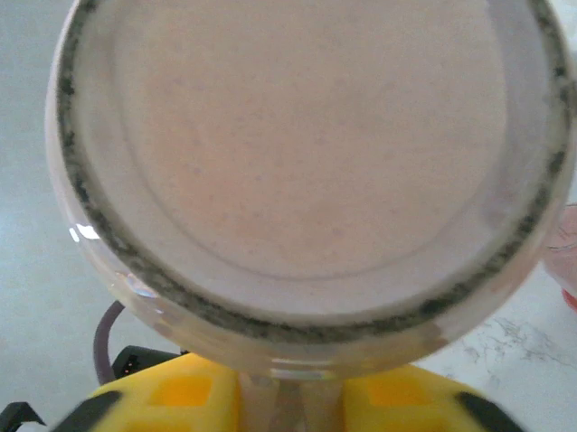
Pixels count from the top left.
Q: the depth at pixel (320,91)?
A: 0.066 m
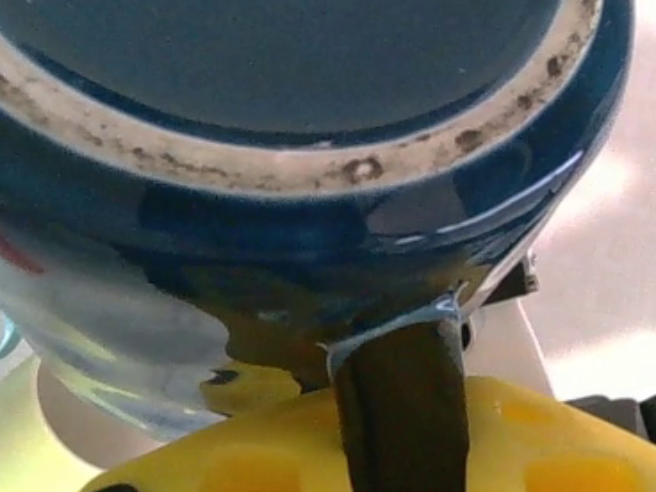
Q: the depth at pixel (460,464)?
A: 0.068 m
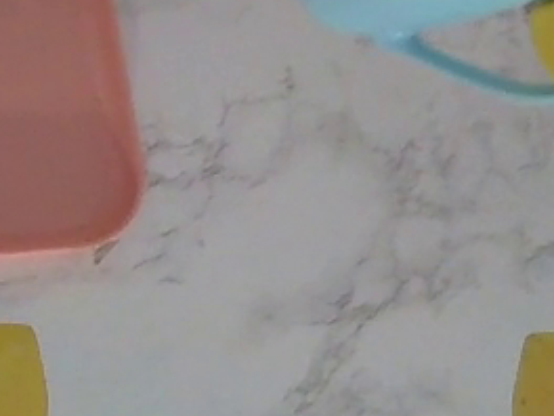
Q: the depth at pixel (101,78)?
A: 0.365 m
